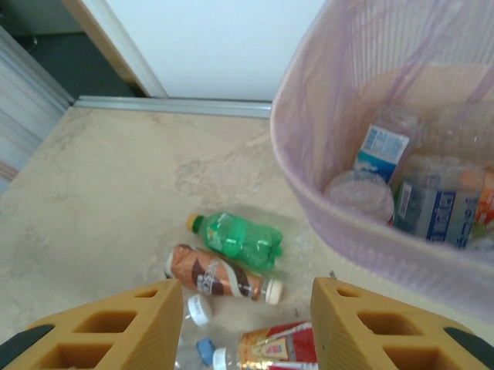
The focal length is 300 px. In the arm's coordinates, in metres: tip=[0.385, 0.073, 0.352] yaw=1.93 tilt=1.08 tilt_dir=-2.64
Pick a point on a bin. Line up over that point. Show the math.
Bin: at (370, 231)
Spot straight below the gripper: (321, 363)
Offset right in the picture ≈ 0.046 m
Offset up in the picture ≈ 0.034 m
Picture right, in the arm's axes = (cos(yaw), sin(yaw)) = (cos(1.93), sin(1.93)) = (-0.352, 0.936)
Picture up, in the arm's axes = (-sin(yaw), cos(yaw)) = (-0.936, -0.352)
Move = offset right × picture right + offset up × picture up = 0.046 × (-0.352, 0.936) + 0.034 × (-0.936, -0.352) = (-0.048, 0.031) m
Target = tip + move = (0.385, 0.073) + (-0.048, 0.031) = (0.337, 0.104) m
Length of the move = √((-0.048)² + 0.031²) = 0.057 m
Already lined up (within 0.02 m)? 0.057 ≥ 0.02, so no
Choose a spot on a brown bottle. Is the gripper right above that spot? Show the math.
Brown bottle: at (220, 275)
Spot straight below the gripper: (321, 363)
Offset right in the picture ≈ -0.116 m
Offset up in the picture ≈ 0.099 m
Picture right, in the arm's axes = (cos(yaw), sin(yaw)) = (cos(1.93), sin(1.93)) = (-0.352, 0.936)
Picture up, in the arm's axes = (-sin(yaw), cos(yaw)) = (-0.936, -0.352)
Move = offset right × picture right + offset up × picture up = -0.116 × (-0.352, 0.936) + 0.099 × (-0.936, -0.352) = (-0.052, -0.143) m
Target = tip + move = (0.385, 0.073) + (-0.052, -0.143) = (0.333, -0.070) m
Length of the move = √((-0.052)² + (-0.143)²) = 0.152 m
Lined up (within 0.02 m)? 0.152 ≥ 0.02, so no
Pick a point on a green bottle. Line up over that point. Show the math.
Green bottle: at (239, 239)
Spot straight below the gripper: (321, 363)
Offset right in the picture ≈ -0.090 m
Offset up in the picture ≈ 0.147 m
Picture right, in the arm's axes = (cos(yaw), sin(yaw)) = (cos(1.93), sin(1.93)) = (-0.352, 0.936)
Picture up, in the arm's axes = (-sin(yaw), cos(yaw)) = (-0.936, -0.352)
Move = offset right × picture right + offset up × picture up = -0.090 × (-0.352, 0.936) + 0.147 × (-0.936, -0.352) = (-0.106, -0.136) m
Target = tip + move = (0.385, 0.073) + (-0.106, -0.136) = (0.279, -0.063) m
Length of the move = √((-0.106)² + (-0.136)²) = 0.172 m
Already lined up (within 0.02 m)? 0.172 ≥ 0.02, so no
